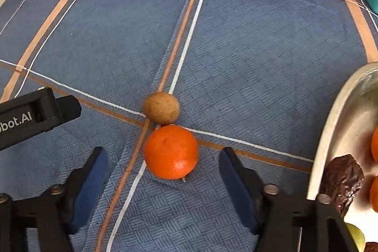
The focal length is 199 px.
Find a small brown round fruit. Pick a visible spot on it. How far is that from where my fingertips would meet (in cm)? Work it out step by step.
Where the fingertips would meet: pixel (163, 153), depth ≈ 12.9 cm
Small brown round fruit: pixel (161, 108), depth ≈ 13.7 cm
Ahead = object depth - fingertip depth = 13.7 - 12.9 = 0.8 cm
Right of the fingertips ≈ -0.1 cm
Down from the fingertips ≈ -3.0 cm
Distance = sqrt(ahead^2 + right^2 + down^2) = sqrt(0.8^2 + (-0.1)^2 + (-3.0)^2) = 3.1 cm
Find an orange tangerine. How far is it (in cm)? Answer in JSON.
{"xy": [170, 152], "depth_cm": 11.6}
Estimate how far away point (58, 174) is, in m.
0.155
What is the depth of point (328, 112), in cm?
11.9
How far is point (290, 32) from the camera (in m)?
0.152
